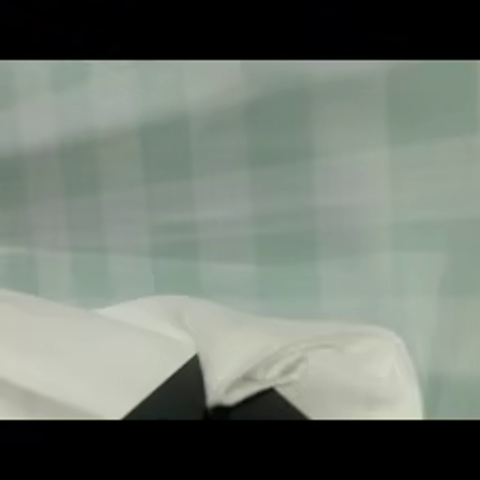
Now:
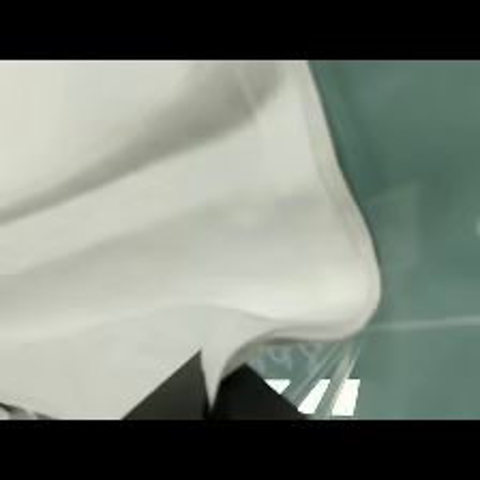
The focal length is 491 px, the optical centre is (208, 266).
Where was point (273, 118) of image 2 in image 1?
out of view
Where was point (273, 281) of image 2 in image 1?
out of view
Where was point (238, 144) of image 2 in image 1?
out of view
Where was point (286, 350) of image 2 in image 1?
out of view
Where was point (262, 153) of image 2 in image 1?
out of view
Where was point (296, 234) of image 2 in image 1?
out of view
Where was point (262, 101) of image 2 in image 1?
out of view
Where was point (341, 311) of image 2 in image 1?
out of view
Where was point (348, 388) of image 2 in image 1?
out of view
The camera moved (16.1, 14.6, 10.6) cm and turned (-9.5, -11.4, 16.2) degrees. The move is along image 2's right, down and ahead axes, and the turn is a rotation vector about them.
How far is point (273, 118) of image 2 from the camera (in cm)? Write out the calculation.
In image 1: out of view, so can't triangulate
Estimated depth: about 18.3 cm
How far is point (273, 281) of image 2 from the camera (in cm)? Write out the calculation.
In image 1: out of view, so can't triangulate
Estimated depth: about 22.1 cm
